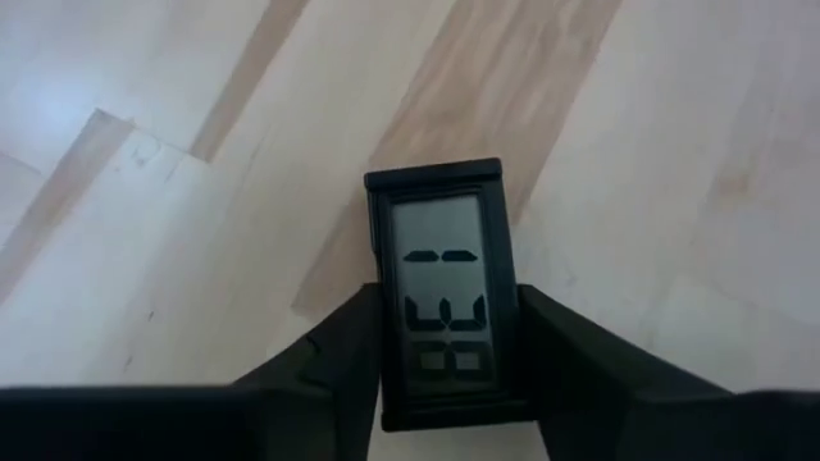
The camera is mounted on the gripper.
The length of the black digital gadget at x=440, y=229 is what, in centimetres? A rough figure will do. Answer in a sentence. -> I make the black digital gadget at x=440, y=229 about 6 cm.
What is the distance between the camera and the black digital gadget at x=440, y=229, in centimetres? A rough figure will do. Answer in a sentence. -> I'd estimate 10 cm.
need width of the black digital gadget at x=440, y=229
(Unit: centimetres) A rough figure will do. Tell me briefly. -> Approximately 3 cm.
